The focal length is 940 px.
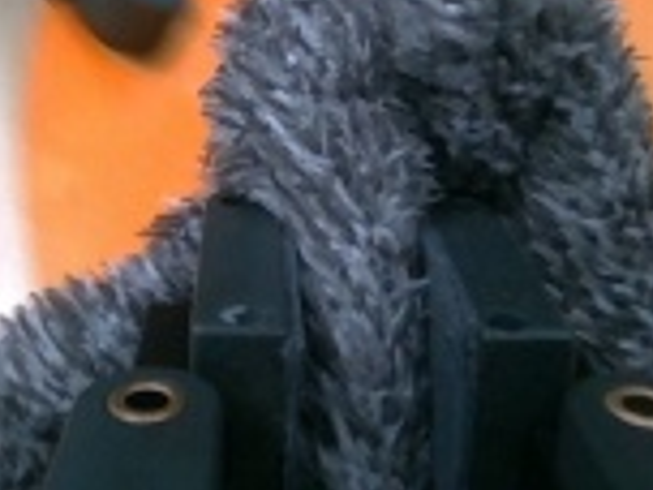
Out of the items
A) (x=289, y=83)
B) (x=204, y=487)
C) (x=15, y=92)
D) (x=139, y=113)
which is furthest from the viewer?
(x=15, y=92)

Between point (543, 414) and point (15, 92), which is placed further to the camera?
point (15, 92)

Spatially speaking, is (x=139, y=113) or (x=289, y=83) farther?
(x=139, y=113)

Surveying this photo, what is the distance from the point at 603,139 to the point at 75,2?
0.07 metres

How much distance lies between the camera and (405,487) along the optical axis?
0.08m

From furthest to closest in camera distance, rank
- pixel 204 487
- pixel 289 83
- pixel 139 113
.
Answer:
pixel 139 113, pixel 289 83, pixel 204 487

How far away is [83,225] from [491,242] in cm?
5.3

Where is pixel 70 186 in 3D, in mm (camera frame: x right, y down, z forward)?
(-31, -7, 112)

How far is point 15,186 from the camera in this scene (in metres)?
0.23

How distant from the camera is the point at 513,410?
0.239 ft

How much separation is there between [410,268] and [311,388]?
0.01 m

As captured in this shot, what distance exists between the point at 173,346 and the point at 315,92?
0.083 feet

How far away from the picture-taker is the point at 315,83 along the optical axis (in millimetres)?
81

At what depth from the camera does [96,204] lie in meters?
0.11

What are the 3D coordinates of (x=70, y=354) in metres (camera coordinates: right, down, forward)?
(-0.024, 0.010, 0.087)

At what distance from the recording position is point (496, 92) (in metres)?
0.08

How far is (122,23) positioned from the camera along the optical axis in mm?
114

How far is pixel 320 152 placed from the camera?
81mm

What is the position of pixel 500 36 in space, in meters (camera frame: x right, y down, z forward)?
(0.015, -0.018, 0.081)

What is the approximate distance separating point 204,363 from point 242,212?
18 mm

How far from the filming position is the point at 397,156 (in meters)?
0.08
